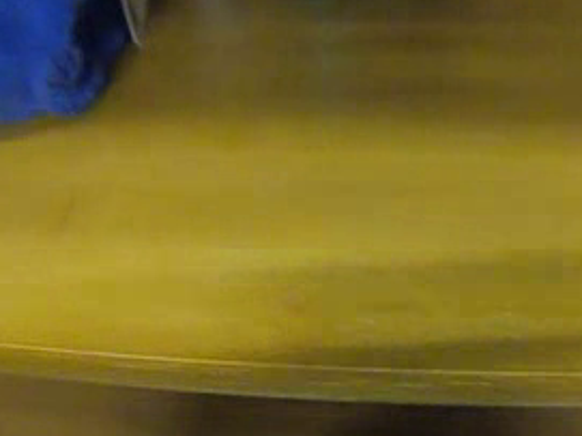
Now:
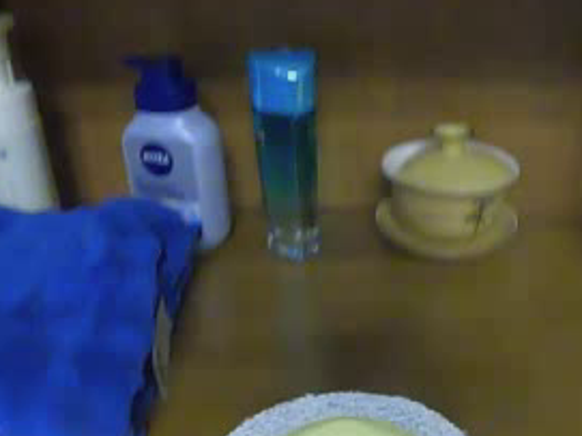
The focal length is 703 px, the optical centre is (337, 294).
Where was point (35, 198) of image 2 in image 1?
out of view
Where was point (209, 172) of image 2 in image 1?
out of view
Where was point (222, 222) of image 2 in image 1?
out of view
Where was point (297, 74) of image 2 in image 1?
out of view
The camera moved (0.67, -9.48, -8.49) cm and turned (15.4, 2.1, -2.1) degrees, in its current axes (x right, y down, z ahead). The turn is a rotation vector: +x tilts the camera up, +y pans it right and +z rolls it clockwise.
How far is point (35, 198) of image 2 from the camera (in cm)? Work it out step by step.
In image 1: out of view, so can't triangulate
Depth by eye ≈ 44.3 cm
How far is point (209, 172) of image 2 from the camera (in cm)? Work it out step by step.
In image 1: out of view, so can't triangulate
Depth by eye ≈ 43.6 cm
